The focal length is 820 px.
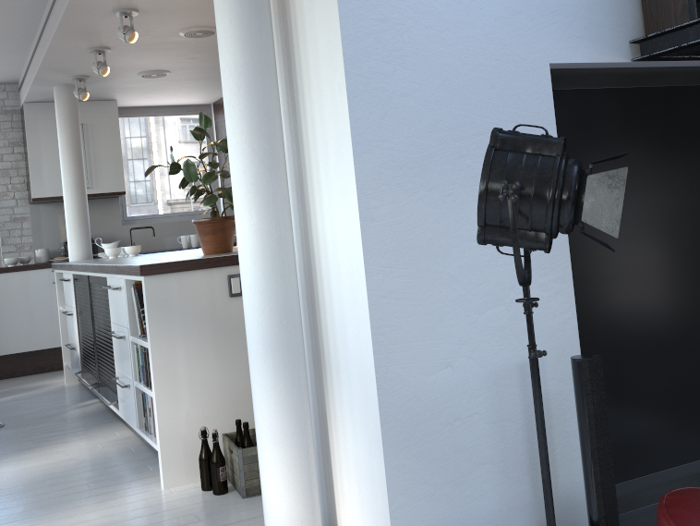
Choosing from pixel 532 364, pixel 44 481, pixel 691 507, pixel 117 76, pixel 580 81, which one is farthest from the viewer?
pixel 117 76

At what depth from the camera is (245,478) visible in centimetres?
415

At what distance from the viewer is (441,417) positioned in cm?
322

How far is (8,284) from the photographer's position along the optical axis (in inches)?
343

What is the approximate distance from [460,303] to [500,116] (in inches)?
30.8

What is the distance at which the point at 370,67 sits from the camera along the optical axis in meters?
3.08

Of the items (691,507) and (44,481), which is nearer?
(691,507)

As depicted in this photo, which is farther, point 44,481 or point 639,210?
point 44,481

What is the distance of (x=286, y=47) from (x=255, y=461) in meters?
2.05

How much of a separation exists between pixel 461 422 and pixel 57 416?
4.36 metres

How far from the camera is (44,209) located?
937cm

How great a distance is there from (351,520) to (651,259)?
5.93 ft

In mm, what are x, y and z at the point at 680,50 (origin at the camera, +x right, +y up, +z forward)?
(1407, 907, 3501)

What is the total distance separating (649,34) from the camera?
3554 millimetres

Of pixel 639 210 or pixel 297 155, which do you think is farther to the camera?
pixel 639 210

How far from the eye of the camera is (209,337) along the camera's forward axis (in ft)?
14.8

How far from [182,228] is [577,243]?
7130 millimetres

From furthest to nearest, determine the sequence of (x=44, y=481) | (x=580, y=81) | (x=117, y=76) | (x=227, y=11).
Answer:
(x=117, y=76) → (x=44, y=481) → (x=580, y=81) → (x=227, y=11)

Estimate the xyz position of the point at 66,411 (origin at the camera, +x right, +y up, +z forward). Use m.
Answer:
(-2.33, -1.22, 6.72)

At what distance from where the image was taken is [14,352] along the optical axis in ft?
28.7

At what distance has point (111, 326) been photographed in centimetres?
541

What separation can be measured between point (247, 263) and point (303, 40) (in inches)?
37.6

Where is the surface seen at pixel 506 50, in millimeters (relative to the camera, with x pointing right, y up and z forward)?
(647, 879, 3362)
